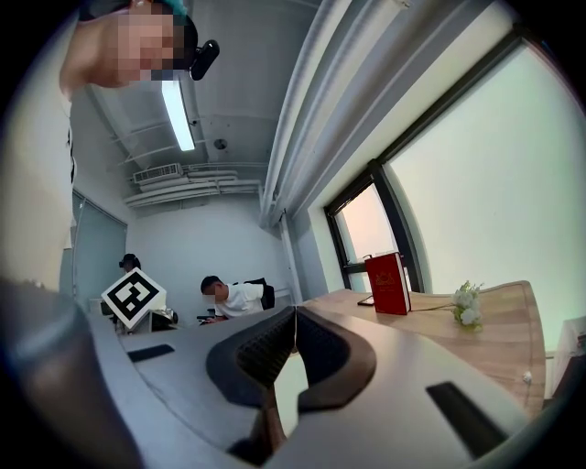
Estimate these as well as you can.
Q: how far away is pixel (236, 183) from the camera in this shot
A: Roughly 2.32 metres from the viewpoint.
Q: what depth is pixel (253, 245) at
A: Close to 2.47 metres.
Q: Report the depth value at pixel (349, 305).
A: It's roughly 0.80 metres from the lens.
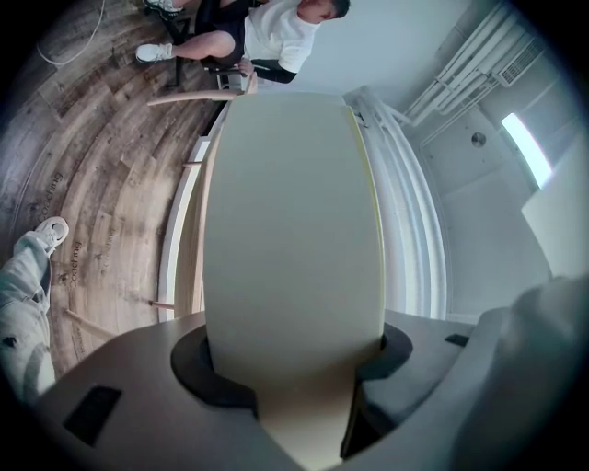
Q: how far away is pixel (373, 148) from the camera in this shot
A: Roughly 1.35 metres from the viewpoint.
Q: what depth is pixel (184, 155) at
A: Close to 1.01 metres.
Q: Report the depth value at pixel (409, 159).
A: It's roughly 0.90 metres from the lens.
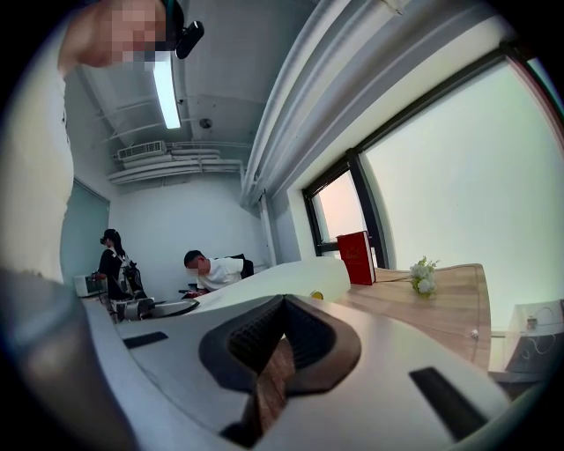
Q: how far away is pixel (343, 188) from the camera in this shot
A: Roughly 1.36 metres from the viewpoint.
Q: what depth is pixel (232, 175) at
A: Close to 2.65 metres.
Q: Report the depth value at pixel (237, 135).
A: It's roughly 2.28 metres from the lens.
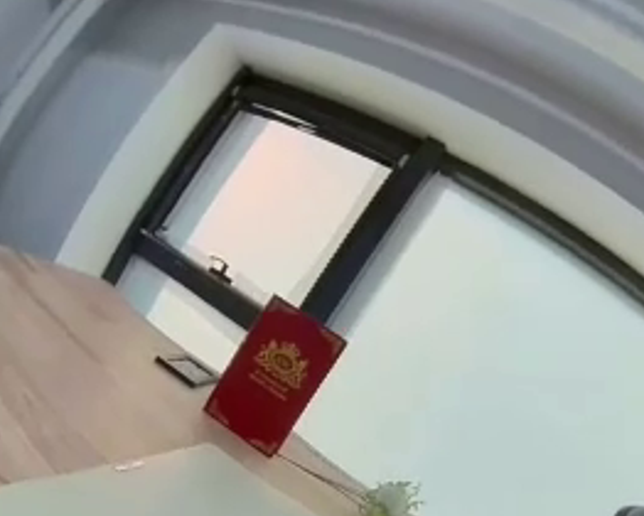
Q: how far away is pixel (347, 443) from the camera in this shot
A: Roughly 1.15 metres from the viewpoint.
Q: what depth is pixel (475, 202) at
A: Close to 1.34 metres.
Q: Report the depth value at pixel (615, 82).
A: It's roughly 0.89 metres from the lens.
